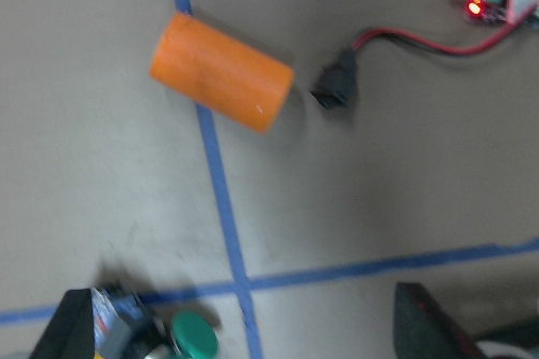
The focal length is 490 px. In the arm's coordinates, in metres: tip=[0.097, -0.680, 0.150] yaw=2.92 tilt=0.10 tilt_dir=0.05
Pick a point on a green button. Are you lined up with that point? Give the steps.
Green button: at (194, 336)
Spot straight below the gripper: (244, 172)
Offset right in the image: about -0.034 m
Offset up in the image: about -0.112 m
Image right, in the arm's axes = (cos(yaw), sin(yaw)) = (cos(2.92), sin(2.92)) = (-0.976, 0.220)
Image up, in the arm's axes = (-sin(yaw), cos(yaw)) = (-0.220, -0.976)
Move = offset right * image right + offset up * image up = -0.034 * (-0.976, 0.220) + (-0.112) * (-0.220, -0.976) = (0.058, 0.102) m
New position = tip + move = (0.097, -0.680) + (0.058, 0.102) = (0.155, -0.578) m
Distance to move = sqrt(0.058^2 + 0.102^2) = 0.117 m
Lined up (within 0.02 m)? 0.117 >= 0.02, so no
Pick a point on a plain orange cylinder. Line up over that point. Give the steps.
Plain orange cylinder: at (211, 67)
Spot straight below the gripper: (244, 172)
Offset right in the image: about -0.020 m
Offset up in the image: about 0.070 m
Image right, in the arm's axes = (cos(yaw), sin(yaw)) = (cos(2.92), sin(2.92)) = (-0.976, 0.220)
Image up, in the arm's axes = (-sin(yaw), cos(yaw)) = (-0.220, -0.976)
Move = offset right * image right + offset up * image up = -0.020 * (-0.976, 0.220) + 0.070 * (-0.220, -0.976) = (0.004, -0.073) m
New position = tip + move = (0.097, -0.680) + (0.004, -0.073) = (0.101, -0.753) m
Distance to move = sqrt(0.004^2 + (-0.073)^2) = 0.073 m
Lined up before moving (within 0.02 m)? 0.073 >= 0.02, so no
